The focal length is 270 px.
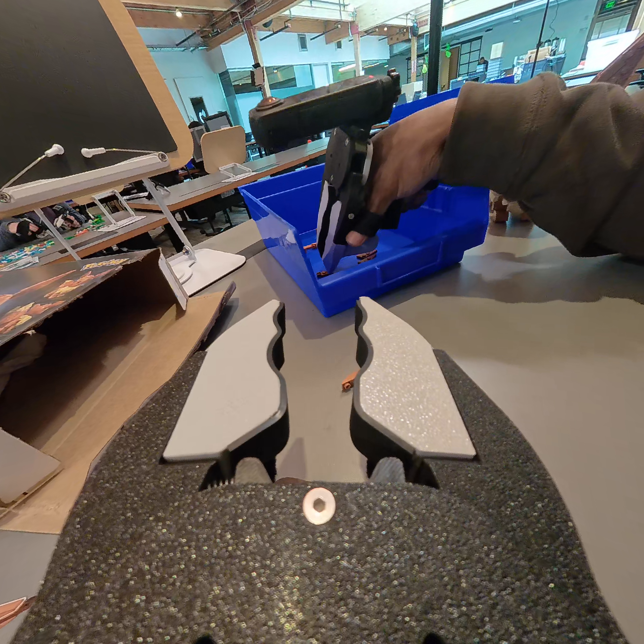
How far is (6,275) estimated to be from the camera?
0.36 m

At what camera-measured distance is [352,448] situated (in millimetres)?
175

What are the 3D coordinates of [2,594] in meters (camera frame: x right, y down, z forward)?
(-0.171, 0.146, 0.145)

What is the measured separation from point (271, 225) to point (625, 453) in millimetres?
333

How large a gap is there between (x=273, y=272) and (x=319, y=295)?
168mm

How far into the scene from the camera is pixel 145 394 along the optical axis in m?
0.24

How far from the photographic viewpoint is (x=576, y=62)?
4464 mm

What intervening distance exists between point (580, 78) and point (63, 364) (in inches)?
261.55

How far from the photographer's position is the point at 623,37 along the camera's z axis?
3920mm

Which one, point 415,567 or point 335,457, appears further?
point 335,457

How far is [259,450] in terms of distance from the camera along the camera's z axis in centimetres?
6.9

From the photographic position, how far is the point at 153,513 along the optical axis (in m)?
0.05

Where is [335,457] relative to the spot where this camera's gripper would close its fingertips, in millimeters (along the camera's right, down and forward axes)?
(9, 96, 28)

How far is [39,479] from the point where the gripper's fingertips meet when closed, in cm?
22.9

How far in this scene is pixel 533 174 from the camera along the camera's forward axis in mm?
225

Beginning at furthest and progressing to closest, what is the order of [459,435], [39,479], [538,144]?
1. [538,144]
2. [39,479]
3. [459,435]

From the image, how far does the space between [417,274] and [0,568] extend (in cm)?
37.9

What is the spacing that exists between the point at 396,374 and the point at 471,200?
28.6 centimetres

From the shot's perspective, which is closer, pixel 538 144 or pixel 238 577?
pixel 238 577

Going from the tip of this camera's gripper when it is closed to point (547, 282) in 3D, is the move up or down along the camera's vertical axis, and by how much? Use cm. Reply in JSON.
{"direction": "up", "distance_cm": 3.0}

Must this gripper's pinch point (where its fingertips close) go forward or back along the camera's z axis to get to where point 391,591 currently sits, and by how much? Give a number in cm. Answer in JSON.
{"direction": "back", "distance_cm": 10.4}

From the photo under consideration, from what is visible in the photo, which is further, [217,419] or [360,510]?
[217,419]

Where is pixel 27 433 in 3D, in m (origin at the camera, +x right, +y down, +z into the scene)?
(-0.252, 0.095, 0.231)

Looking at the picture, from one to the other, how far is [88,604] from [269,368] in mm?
56

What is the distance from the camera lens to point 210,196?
163.0cm

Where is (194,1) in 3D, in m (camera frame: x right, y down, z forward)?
(-2.327, -5.865, 4.939)

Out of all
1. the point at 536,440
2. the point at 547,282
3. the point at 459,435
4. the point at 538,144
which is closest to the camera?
the point at 459,435
